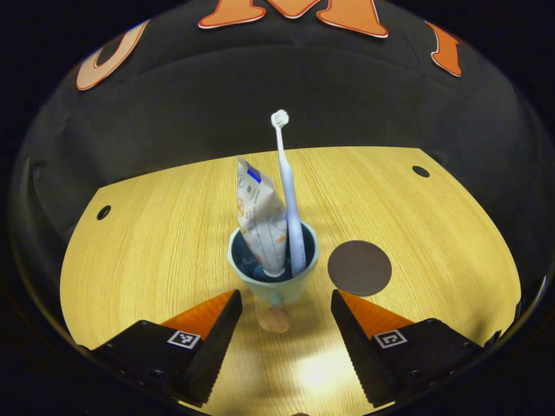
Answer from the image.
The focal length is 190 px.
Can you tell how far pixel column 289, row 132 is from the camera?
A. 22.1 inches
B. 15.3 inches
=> B
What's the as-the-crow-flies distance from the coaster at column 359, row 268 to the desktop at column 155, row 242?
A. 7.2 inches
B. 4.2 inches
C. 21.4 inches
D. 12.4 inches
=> D
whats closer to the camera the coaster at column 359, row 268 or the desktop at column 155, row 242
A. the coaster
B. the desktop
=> A
